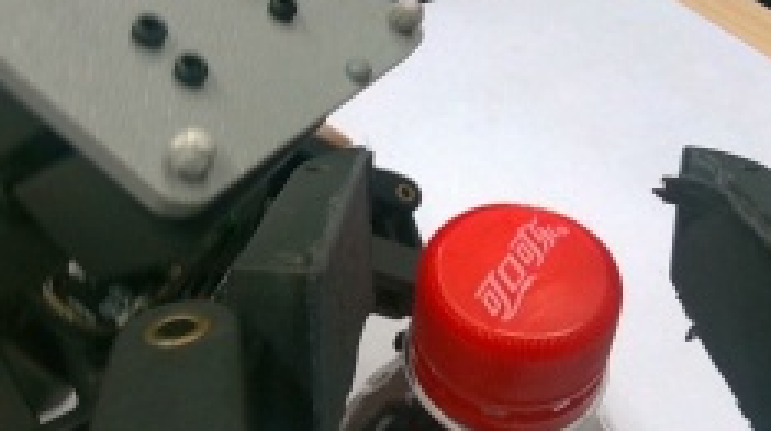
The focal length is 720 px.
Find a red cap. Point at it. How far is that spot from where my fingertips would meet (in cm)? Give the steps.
Where the fingertips would meet: at (516, 202), depth ≈ 11.2 cm
Red cap: at (515, 297), depth ≈ 10.5 cm
Forward = object depth - fingertip depth = 10.5 - 11.2 = -0.7 cm
Right of the fingertips ≈ -0.1 cm
Down from the fingertips ≈ 1.4 cm
Distance = sqrt(forward^2 + right^2 + down^2) = sqrt((-0.7)^2 + (-0.1)^2 + 1.4^2) = 1.6 cm
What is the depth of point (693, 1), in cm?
59.3
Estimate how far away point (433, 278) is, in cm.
10.7
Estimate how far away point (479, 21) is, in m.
0.529
